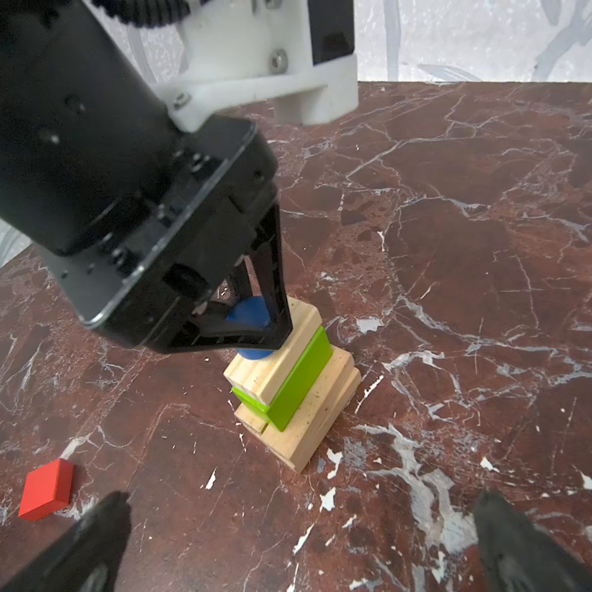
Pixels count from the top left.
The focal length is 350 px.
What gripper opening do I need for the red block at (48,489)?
~3.6 cm.
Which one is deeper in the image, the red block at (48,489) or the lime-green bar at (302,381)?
The red block.
